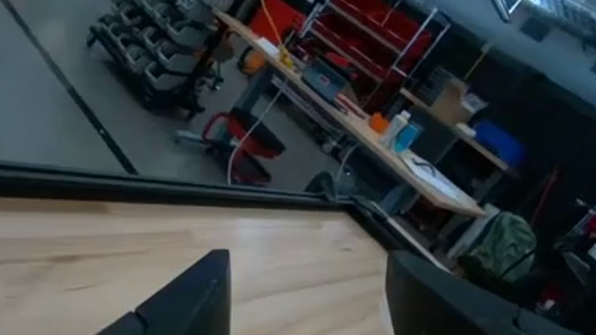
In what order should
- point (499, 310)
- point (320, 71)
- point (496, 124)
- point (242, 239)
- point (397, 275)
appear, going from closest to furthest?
point (499, 310) < point (397, 275) < point (242, 239) < point (320, 71) < point (496, 124)

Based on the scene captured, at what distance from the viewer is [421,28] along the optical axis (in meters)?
4.597

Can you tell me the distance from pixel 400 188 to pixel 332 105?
1.718 ft

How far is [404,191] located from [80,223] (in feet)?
6.948

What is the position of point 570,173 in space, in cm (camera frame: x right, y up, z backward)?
(206.5, -5.1, -375.1)

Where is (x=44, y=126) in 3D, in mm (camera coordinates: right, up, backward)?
(-1207, 197, -2210)

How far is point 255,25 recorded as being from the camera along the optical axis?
3103mm

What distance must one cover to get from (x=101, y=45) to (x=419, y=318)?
4005mm

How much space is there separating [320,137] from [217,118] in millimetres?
1474

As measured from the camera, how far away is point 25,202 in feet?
1.139

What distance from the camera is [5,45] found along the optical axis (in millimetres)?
2650

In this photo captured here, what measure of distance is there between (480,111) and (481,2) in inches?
45.72

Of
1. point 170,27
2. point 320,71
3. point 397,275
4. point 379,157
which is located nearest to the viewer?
point 397,275

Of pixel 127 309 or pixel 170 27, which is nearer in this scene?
pixel 127 309

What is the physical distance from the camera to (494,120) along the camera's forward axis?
13.313 ft

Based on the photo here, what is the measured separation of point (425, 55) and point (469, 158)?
1.309m

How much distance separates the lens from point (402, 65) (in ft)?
15.208

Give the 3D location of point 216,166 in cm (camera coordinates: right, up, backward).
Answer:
(-53.4, 0.6, -308.2)

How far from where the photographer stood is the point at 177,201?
489 mm

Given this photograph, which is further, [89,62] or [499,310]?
[89,62]

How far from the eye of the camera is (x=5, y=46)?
8.693 feet

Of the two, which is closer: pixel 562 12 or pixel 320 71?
pixel 320 71

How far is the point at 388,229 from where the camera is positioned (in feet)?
2.785
